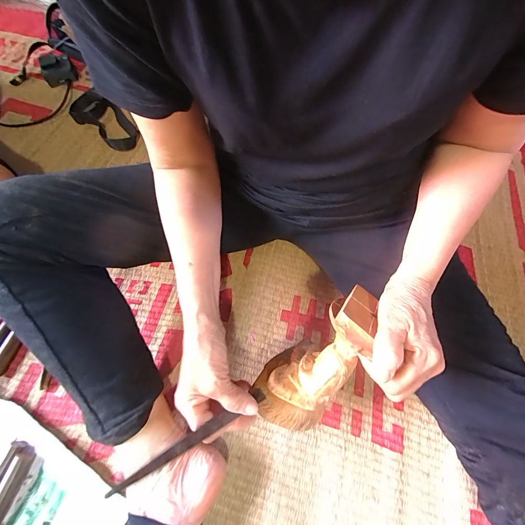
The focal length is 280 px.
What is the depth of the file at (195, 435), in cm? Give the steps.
Endpoints: (108, 497), (262, 390)
Actual size ~ 18.8 cm
Size in the image = sqrt((262 - 108)**2 + (497 - 390)**2) = 188 px
Distance = focal length * actual size / size in the image = 280 * 18.8 / 188 = 28.0 cm
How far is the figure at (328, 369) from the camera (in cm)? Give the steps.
Endpoints: (368, 292), (268, 422)
Actual size ~ 19.0 cm
Size in the image = sqrt((368 - 268)**2 + (422 - 292)**2) = 164 px
Distance = focal length * actual size / size in the image = 280 * 19.0 / 164 = 32.4 cm
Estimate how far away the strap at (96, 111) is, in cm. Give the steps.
Endpoints: (76, 99), (137, 144)
Actual size ~ 17.7 cm
Size in the image = sqrt((137 - 76)**2 + (144 - 99)**2) = 76 px
Distance = focal length * actual size / size in the image = 280 * 17.7 / 76 = 65.2 cm
